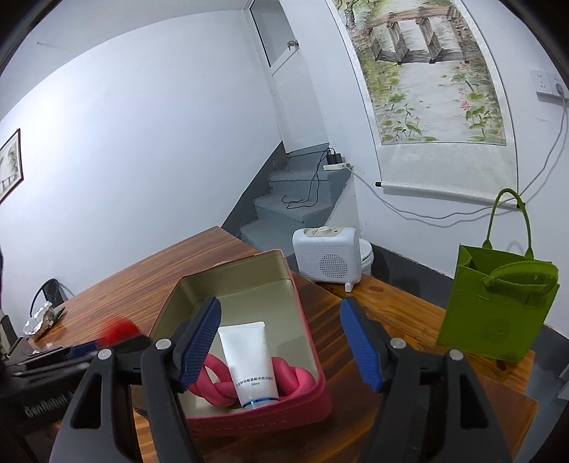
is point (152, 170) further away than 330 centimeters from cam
no
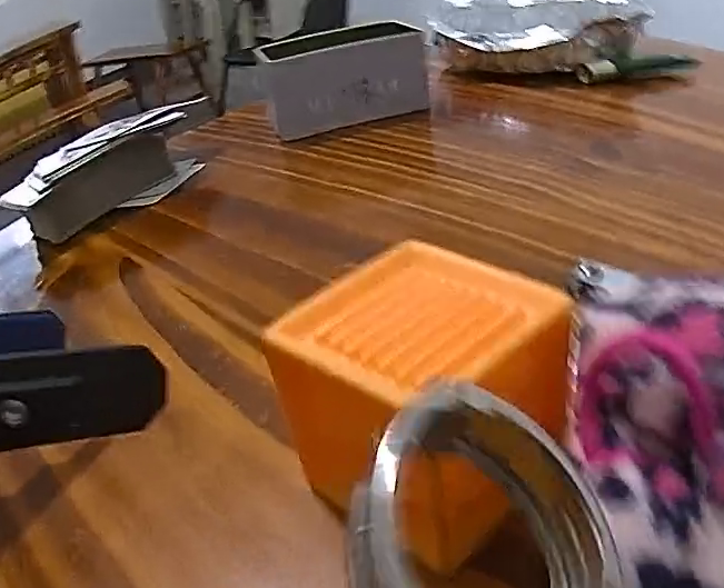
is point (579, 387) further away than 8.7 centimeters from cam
yes
